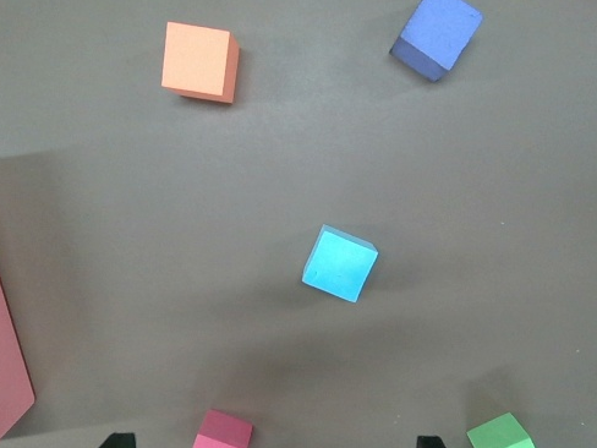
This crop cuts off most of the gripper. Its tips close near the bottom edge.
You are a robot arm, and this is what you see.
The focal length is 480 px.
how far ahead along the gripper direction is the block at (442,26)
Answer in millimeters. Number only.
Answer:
307
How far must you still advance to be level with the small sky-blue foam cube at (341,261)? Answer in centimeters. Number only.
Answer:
33.2
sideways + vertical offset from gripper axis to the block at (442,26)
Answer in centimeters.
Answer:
right by 13.7; up by 26.5
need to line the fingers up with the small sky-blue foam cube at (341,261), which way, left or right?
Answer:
right
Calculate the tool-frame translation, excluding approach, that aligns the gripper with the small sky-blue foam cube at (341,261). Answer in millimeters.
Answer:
right by 44; up by 39
